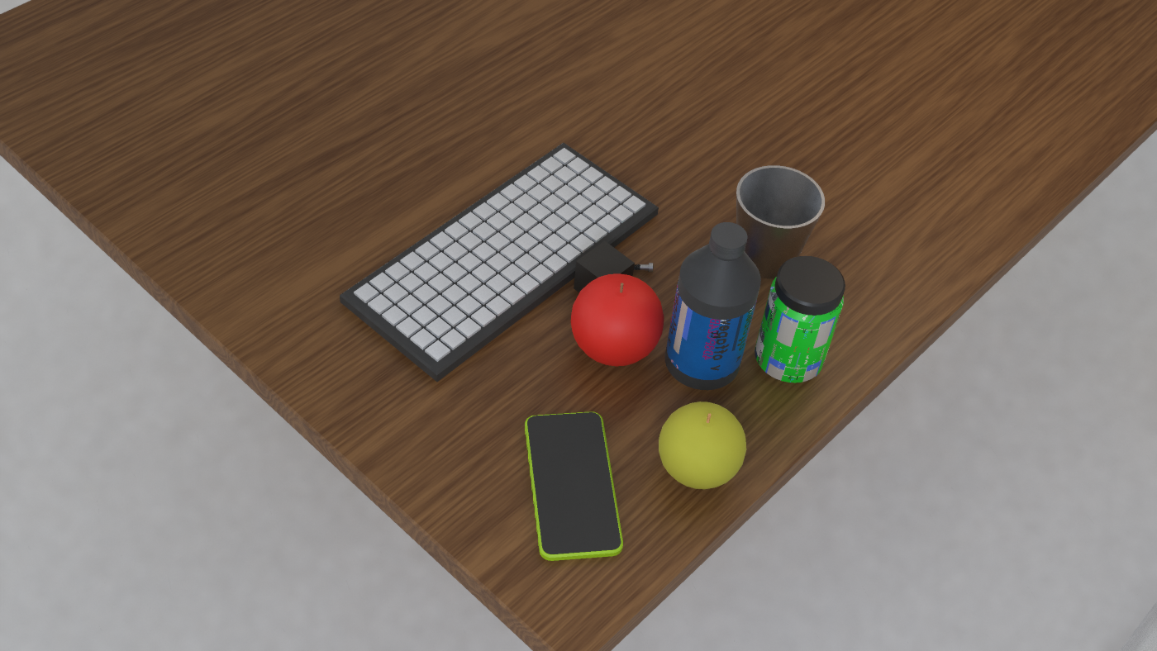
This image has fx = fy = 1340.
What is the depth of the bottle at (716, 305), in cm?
113.6
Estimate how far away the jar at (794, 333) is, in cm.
123.4
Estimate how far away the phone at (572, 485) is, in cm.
110.8
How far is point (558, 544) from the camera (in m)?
1.085
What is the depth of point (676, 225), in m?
1.336
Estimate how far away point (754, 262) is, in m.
1.281
